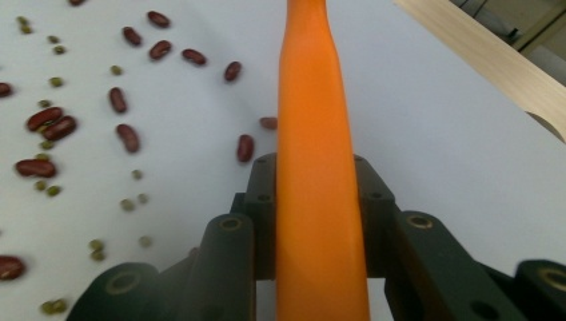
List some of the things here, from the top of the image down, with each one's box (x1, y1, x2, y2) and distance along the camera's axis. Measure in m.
red kidney bean: [147, 11, 171, 28], 0.186 m
red kidney bean: [123, 27, 142, 45], 0.175 m
red kidney bean: [150, 40, 172, 60], 0.173 m
red kidney bean: [182, 48, 207, 66], 0.176 m
red kidney bean: [224, 62, 242, 82], 0.175 m
red kidney bean: [108, 87, 127, 114], 0.152 m
red kidney bean: [27, 107, 63, 131], 0.143 m
red kidney bean: [41, 115, 77, 140], 0.141 m
red kidney bean: [259, 116, 278, 130], 0.164 m
red kidney bean: [116, 124, 140, 154], 0.144 m
red kidney bean: [236, 134, 254, 162], 0.151 m
red kidney bean: [15, 159, 57, 178], 0.129 m

